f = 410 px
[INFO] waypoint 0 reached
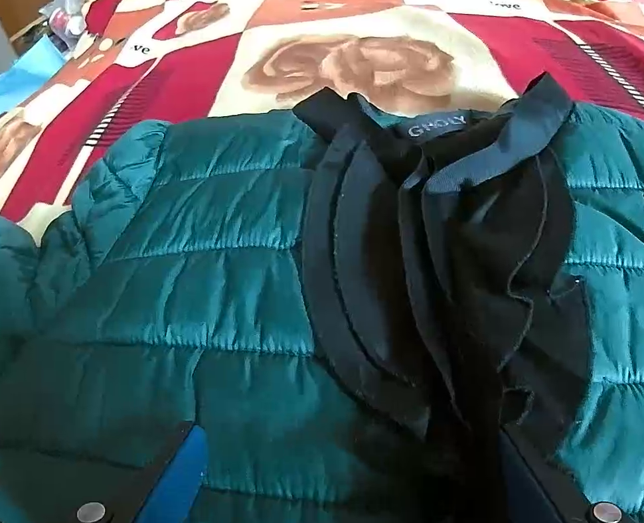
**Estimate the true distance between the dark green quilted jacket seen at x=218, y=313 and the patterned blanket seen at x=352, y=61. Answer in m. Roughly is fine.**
approximately 0.29 meters

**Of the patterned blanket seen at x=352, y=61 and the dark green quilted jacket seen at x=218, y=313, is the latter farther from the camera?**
nope

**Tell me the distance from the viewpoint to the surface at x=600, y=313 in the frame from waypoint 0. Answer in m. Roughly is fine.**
approximately 0.13 meters

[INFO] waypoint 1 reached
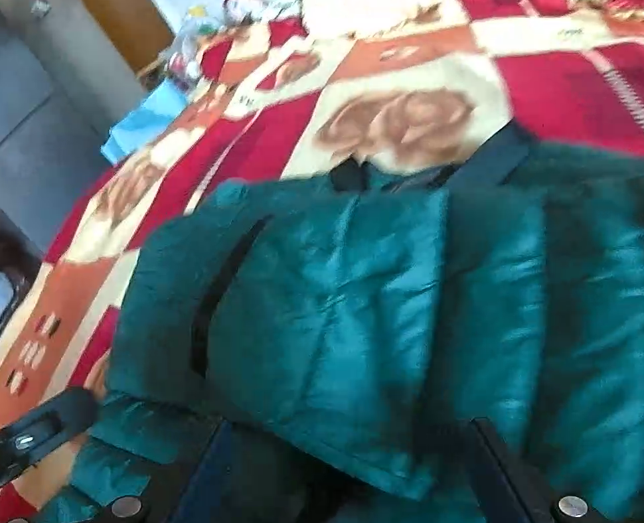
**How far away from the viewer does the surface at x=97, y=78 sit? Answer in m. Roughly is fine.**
approximately 1.59 meters

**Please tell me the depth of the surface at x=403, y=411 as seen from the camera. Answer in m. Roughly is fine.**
approximately 0.14 meters

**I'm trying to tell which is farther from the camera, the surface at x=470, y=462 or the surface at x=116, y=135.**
the surface at x=116, y=135

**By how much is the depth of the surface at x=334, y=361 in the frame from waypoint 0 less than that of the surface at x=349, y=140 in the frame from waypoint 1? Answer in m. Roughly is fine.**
0.30 meters

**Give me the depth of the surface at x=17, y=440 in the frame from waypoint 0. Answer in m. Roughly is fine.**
approximately 0.13 meters

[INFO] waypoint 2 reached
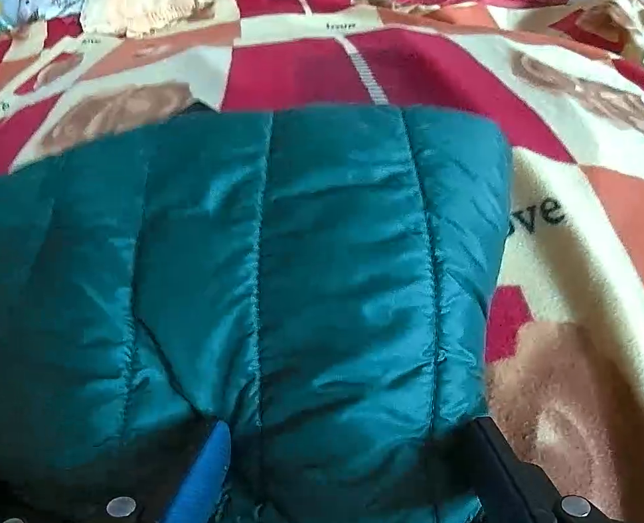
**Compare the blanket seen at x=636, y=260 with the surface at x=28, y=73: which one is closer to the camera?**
the blanket seen at x=636, y=260

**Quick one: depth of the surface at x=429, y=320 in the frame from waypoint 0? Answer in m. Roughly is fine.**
approximately 0.13 meters

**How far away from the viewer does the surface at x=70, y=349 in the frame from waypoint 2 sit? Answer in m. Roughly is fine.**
approximately 0.11 meters

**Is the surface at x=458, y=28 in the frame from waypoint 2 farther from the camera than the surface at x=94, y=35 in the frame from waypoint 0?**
nope

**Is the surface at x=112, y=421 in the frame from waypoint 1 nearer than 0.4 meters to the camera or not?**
yep

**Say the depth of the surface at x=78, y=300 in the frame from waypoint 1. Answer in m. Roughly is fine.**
approximately 0.49 meters

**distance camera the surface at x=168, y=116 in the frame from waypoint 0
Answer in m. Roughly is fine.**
approximately 0.34 meters

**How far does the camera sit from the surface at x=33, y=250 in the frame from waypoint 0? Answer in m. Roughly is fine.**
approximately 0.21 meters

